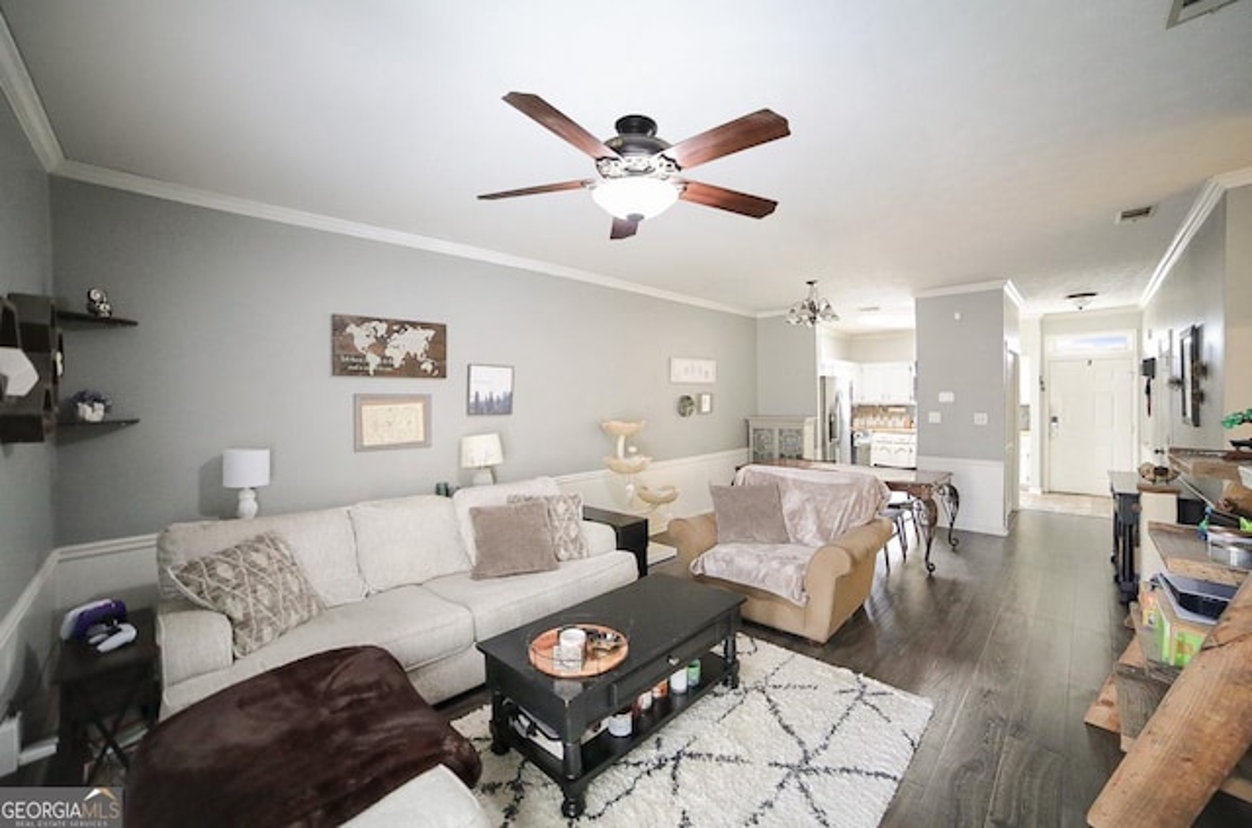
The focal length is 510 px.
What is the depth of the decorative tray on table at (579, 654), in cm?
204.5
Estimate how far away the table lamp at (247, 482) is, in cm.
277.5
